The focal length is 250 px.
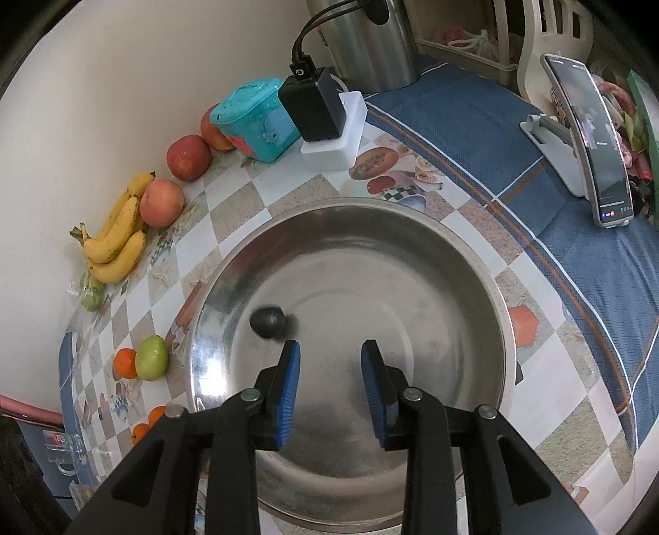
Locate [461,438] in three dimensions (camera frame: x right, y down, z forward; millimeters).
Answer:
(44, 51, 63)

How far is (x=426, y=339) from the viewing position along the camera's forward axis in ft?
0.520

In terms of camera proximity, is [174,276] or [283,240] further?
[174,276]

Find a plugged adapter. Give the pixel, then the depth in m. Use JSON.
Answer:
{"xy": [317, 107], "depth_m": 0.177}

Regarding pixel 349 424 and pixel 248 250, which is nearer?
pixel 349 424

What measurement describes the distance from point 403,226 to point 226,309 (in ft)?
0.515

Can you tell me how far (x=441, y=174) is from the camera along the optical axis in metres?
0.195

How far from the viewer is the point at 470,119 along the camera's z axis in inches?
8.11

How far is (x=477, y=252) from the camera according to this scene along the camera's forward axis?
0.164m

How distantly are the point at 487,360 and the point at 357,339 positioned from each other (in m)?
0.090

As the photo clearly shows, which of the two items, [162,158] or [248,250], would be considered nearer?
[248,250]

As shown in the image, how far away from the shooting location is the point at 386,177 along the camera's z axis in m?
0.214

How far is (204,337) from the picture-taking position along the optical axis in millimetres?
193

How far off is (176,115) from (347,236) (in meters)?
0.379

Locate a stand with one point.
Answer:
[557,155]

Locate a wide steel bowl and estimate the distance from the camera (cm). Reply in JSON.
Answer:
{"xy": [412, 263], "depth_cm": 17.3}

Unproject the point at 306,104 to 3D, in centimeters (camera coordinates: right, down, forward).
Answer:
(-1.9, -15.1, 17.5)

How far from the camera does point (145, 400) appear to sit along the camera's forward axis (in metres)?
0.231

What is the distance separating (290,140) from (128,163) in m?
0.319

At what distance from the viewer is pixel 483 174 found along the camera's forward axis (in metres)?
0.181
